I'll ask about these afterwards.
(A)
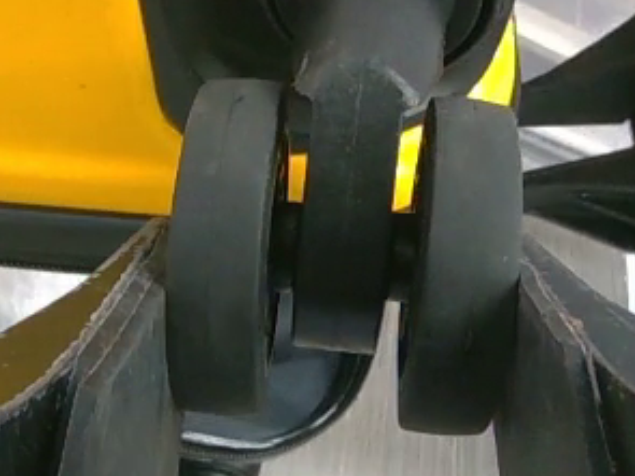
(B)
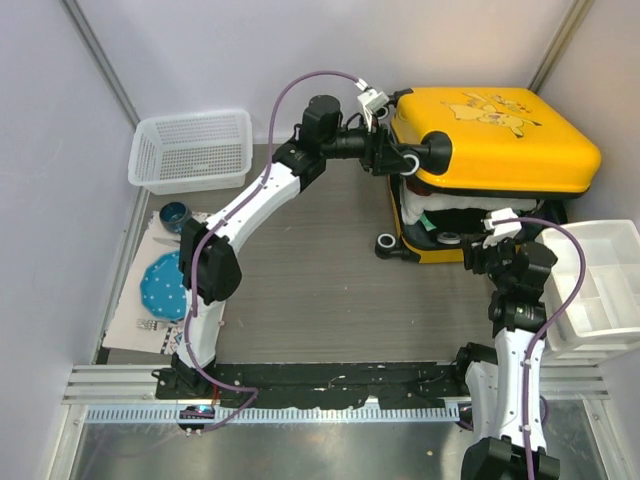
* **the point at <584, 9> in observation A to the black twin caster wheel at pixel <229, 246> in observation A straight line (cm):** 41
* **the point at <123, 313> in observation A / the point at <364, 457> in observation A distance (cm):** 40
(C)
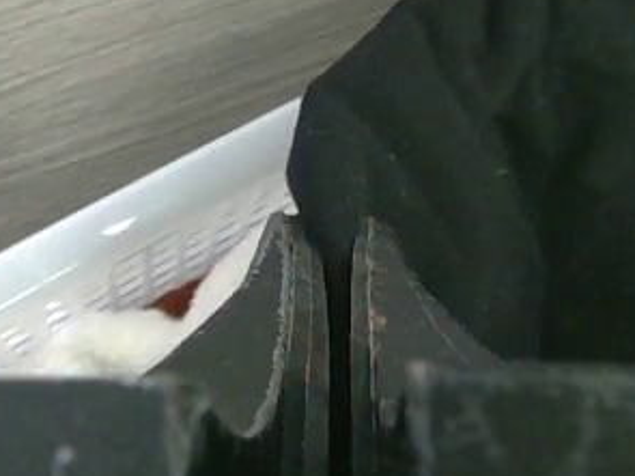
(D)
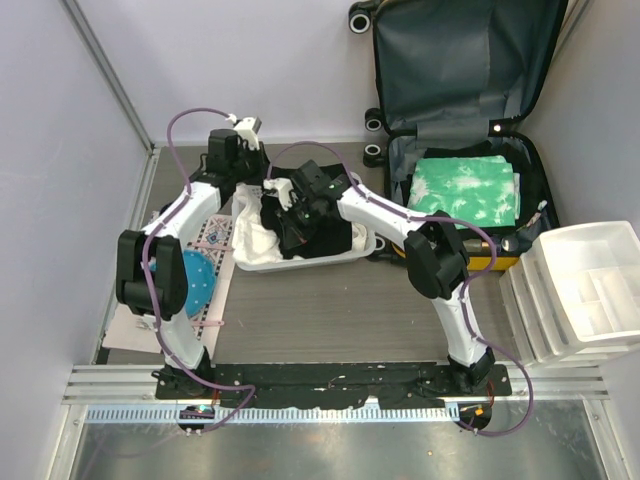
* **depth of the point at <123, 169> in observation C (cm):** 30
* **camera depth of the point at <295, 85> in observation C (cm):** 32
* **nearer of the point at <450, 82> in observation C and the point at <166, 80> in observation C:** point at <450, 82> in observation C
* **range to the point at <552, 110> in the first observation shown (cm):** 36
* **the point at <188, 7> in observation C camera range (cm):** 31
